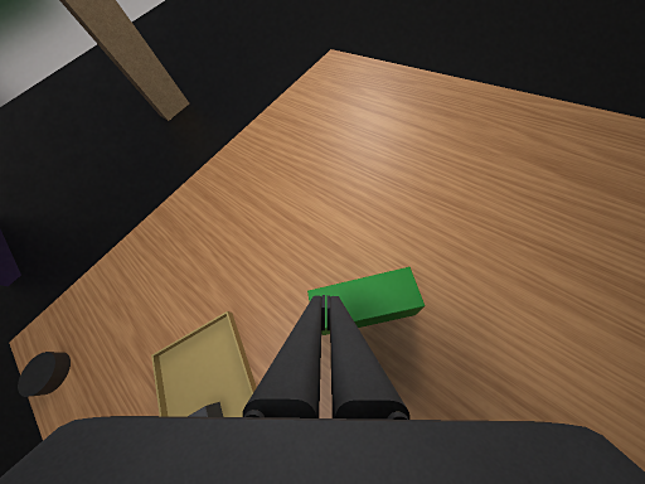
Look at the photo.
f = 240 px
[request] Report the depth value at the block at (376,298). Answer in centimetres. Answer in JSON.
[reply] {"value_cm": 21}
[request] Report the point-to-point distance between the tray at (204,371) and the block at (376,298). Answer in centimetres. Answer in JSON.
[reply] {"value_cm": 21}
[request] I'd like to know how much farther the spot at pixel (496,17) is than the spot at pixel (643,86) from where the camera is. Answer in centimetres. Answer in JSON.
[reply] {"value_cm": 48}
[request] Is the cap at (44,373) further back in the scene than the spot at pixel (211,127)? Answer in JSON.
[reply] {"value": false}
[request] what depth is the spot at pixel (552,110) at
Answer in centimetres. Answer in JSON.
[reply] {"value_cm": 33}
